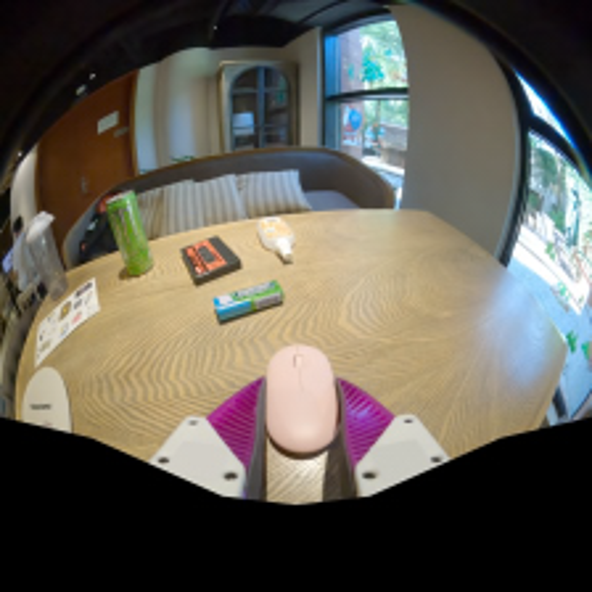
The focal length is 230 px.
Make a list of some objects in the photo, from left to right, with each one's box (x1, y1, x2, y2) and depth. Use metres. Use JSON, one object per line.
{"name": "gray sofa", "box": [61, 148, 394, 270], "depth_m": 1.294}
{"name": "green can", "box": [106, 190, 153, 275], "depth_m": 0.272}
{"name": "striped pillow", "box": [161, 174, 248, 235], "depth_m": 0.986}
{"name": "green toothpaste box", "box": [214, 280, 283, 320], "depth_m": 0.260}
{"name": "striped pillow", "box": [238, 169, 312, 217], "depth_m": 1.051}
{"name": "white plastic bottle", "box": [256, 217, 296, 262], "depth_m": 0.399}

